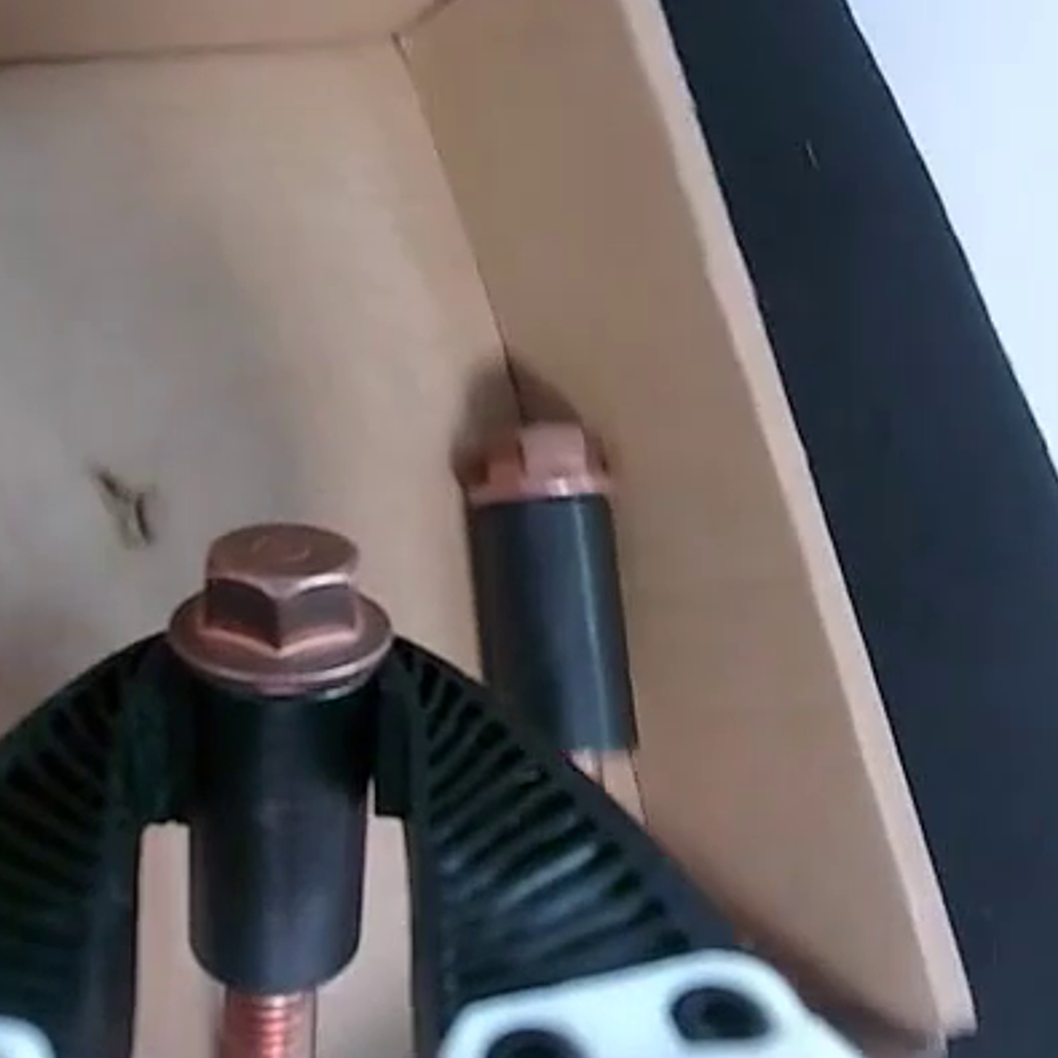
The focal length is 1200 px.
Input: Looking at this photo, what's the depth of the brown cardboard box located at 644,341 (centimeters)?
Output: Approximately 16.6 cm
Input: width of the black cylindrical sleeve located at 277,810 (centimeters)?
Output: Approximately 1.7 cm
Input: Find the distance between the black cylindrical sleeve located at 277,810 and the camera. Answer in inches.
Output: Approximately 4.5 in
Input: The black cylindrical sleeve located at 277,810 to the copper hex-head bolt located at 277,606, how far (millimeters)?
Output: Approximately 20 mm
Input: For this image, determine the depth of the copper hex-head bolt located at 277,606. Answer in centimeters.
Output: Approximately 11.0 cm
